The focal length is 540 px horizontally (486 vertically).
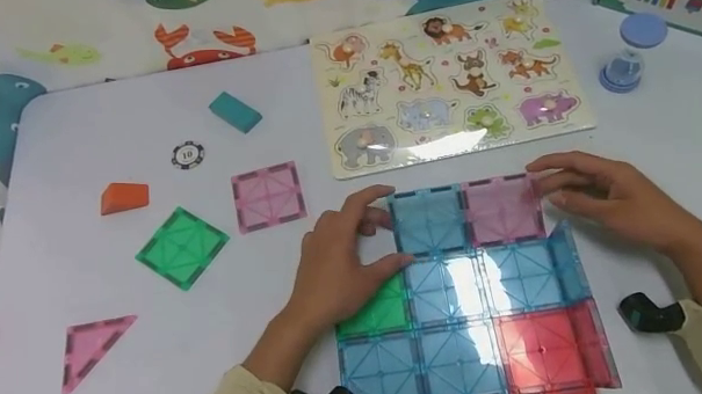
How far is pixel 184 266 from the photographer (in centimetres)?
60.2

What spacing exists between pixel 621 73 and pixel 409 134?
24.5cm

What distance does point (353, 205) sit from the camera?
0.52 meters

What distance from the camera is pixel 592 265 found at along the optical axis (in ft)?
1.74

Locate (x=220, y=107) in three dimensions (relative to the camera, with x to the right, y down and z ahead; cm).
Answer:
(-15.7, -12.1, 66.3)

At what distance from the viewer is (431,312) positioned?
1.753ft

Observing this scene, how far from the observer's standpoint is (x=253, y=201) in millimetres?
616

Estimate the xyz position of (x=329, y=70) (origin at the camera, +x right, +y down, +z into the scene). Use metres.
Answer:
(-0.025, -0.171, 0.655)

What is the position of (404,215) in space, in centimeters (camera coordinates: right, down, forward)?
(5.5, 2.1, 55.5)

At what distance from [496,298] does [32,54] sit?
1.995 feet

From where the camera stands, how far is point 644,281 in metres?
0.51

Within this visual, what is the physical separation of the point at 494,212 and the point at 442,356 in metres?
0.16

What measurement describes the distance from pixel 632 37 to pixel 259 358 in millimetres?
478

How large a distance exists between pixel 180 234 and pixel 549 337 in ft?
1.31

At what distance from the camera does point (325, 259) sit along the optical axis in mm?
510

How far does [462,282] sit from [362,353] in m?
0.12

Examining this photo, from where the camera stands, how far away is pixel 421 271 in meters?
0.55

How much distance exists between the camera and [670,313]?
46.4cm
